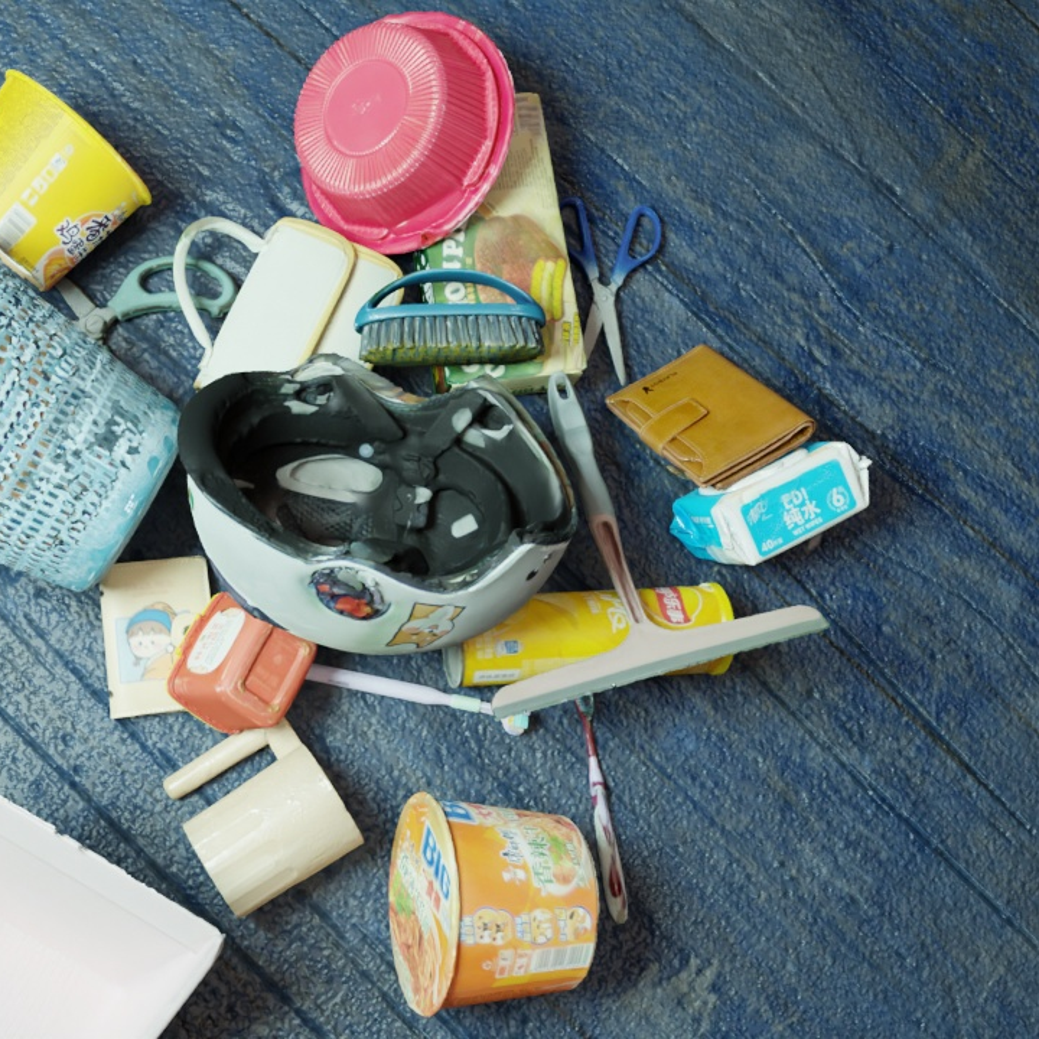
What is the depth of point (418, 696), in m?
1.000
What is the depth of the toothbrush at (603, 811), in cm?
101.3
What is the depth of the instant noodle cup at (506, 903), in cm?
93.1
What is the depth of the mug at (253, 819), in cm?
95.7
